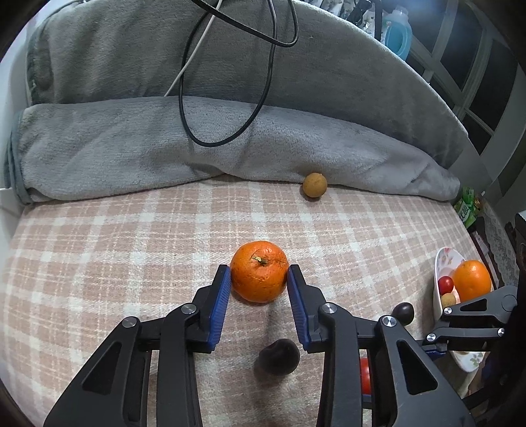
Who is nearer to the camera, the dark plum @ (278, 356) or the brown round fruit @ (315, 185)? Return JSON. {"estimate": "dark plum"}
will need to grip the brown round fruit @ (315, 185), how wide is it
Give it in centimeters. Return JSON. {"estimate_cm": 2.8}
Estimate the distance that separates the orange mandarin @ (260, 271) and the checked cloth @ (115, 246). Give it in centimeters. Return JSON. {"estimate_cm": 11.2}
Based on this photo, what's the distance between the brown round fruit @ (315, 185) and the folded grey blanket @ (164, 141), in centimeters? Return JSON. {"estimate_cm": 15.0}
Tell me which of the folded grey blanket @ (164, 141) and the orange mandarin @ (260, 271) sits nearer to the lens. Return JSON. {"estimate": "orange mandarin"}
